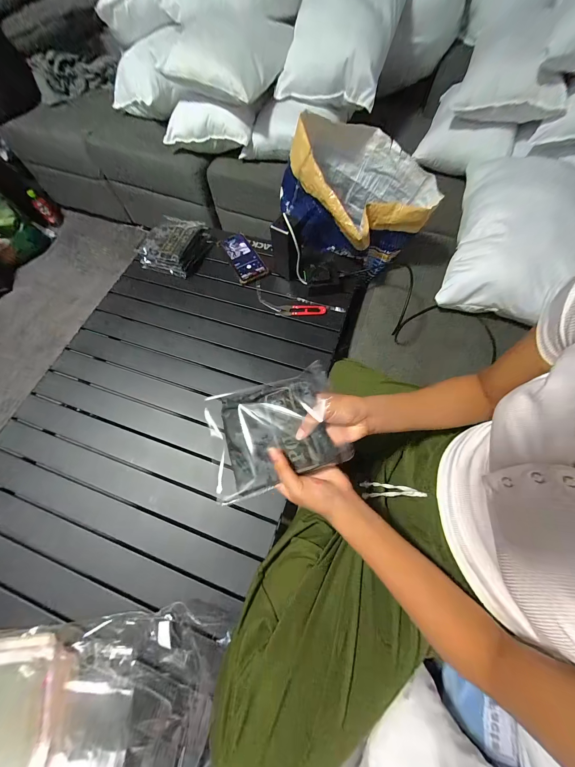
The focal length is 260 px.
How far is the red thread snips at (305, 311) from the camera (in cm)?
61.6
